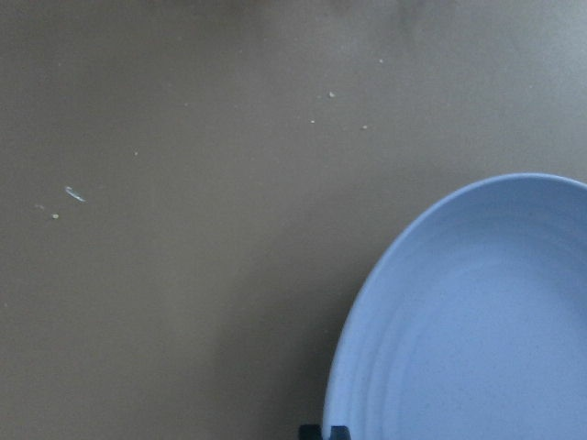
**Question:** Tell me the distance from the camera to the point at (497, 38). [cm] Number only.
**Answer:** 25.1

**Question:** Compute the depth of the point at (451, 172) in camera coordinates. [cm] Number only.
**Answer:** 22.6

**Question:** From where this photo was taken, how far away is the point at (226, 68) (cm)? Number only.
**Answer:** 20.4

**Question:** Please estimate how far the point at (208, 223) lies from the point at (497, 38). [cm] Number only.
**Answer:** 20.2

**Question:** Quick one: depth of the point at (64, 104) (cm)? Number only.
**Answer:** 18.3

